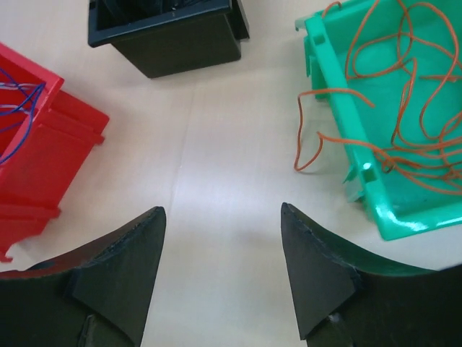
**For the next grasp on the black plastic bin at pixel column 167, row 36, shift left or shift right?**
Left

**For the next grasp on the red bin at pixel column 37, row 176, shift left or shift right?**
Left

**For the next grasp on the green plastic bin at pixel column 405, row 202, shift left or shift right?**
Right

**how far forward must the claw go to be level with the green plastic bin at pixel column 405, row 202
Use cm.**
4.0 centimetres

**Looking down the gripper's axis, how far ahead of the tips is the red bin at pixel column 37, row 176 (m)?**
0.086 metres

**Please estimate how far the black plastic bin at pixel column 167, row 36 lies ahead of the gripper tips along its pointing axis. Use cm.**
15.3 centimetres

